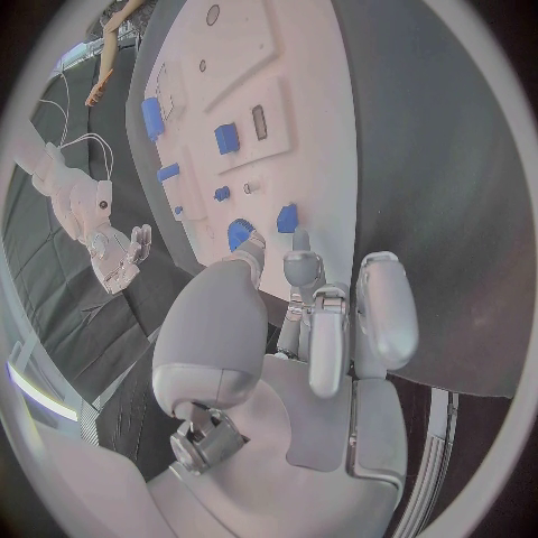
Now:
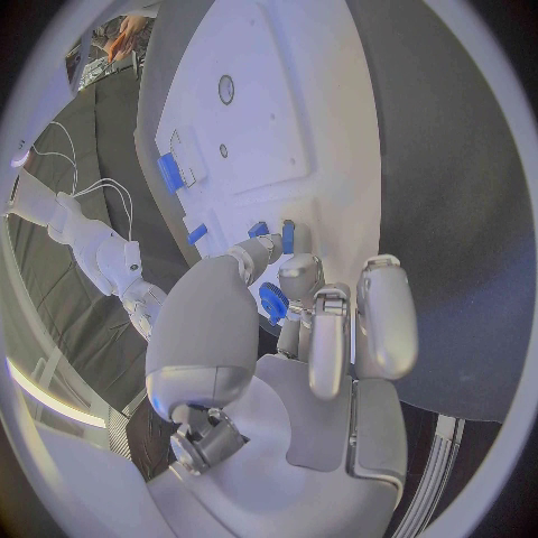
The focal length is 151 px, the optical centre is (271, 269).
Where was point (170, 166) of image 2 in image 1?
[153, 109]
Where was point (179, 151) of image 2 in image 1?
[164, 84]
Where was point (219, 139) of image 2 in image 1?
[200, 59]
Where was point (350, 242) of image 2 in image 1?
[323, 118]
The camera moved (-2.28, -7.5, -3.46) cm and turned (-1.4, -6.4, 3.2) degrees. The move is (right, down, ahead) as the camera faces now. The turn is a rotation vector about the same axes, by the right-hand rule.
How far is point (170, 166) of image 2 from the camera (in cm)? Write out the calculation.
Match in image 1: (153, 109)
Lens distortion: too large to triangulate
Depth: about 21.8 cm
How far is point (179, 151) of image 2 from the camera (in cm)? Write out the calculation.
Match in image 1: (164, 84)
Lens distortion: too large to triangulate
Depth: about 17.1 cm
